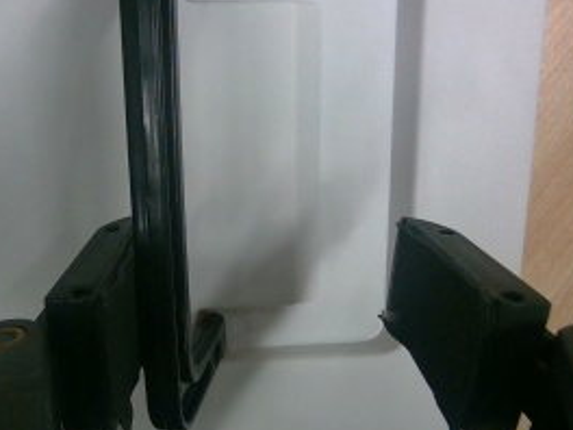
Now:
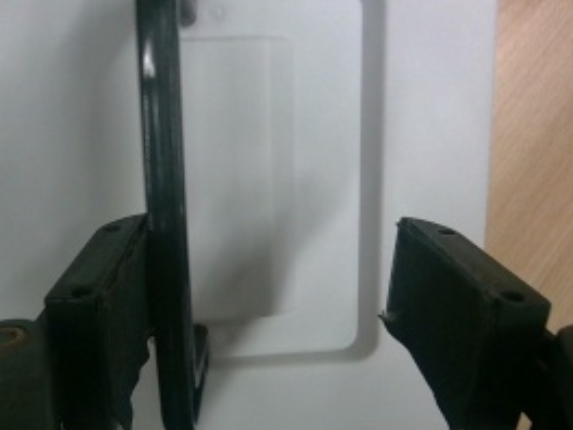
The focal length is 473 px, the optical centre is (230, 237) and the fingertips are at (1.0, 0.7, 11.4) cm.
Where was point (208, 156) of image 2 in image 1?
[227, 138]
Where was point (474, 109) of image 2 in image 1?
[519, 82]
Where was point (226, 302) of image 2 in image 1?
[247, 291]
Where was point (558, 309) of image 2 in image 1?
out of view
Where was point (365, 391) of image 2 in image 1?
[389, 386]
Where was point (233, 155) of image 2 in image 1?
[253, 139]
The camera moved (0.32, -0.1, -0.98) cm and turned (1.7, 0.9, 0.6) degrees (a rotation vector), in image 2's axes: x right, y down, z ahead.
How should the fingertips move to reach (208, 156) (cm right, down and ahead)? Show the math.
Same point in image 1: (227, 138)
Lens distortion: small
Without the rotation = (227, 138) rotated by (-1.7, -0.9, -0.6) degrees = (219, 153)
Shift in x = 219 − 208 = 11 px
Pixels from centre = 219 − 230 = -11 px
Depth = (focal length × move right − pixels from centre × move ahead) / shift = (473 × 0.32 − (-11) × (-0.98)) / 11 = (151.36 − 10.78) / 11 = 140.58 / 11 = 12.8 cm
Right of the camera = (x − centre x) × depth / focal length = (208 − 230) × 12.8 / 473 = -0.6 cm
Down from the camera = (y − centre y) × depth / focal length = (156 − 237) × 12.8 / 473 = -2.2 cm
From the fingertips = (right, down, depth) − fingertips = (-0.6, -2.2, 12.8) − (1.0, 0.7, 11.4) = (-1.6, -2.9, 1.4) cm
Is that point where the fingertips would close? no
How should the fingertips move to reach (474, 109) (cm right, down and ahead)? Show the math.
Same point in image 1: (519, 82)
Lens distortion: small
Without the rotation = (519, 82) rotated by (-1.7, -0.9, -0.6) degrees = (505, 96)
Shift in x = 505 − 474 = 31 px
Pixels from centre = 505 − 230 = 275 px
Depth = (focal length × move right − pixels from centre × move ahead) / shift = (473 × 0.32 − 275 × (-0.98)) / 31 = (151.36 − (-269.5)) / 31 = 420.86 / 31 = 13.6 cm
Right of the camera = (x − centre x) × depth / focal length = (474 − 230) × 13.6 / 473 = 7.0 cm
Down from the camera = (y − centre y) × depth / focal length = (109 − 237) × 13.6 / 473 = -3.7 cm
From the fingertips = (right, down, depth) − fingertips = (7.0, -3.7, 13.6) − (1.0, 0.7, 11.4) = (6.0, -4.4, 2.2) cm
Is that point where the fingertips would close? no
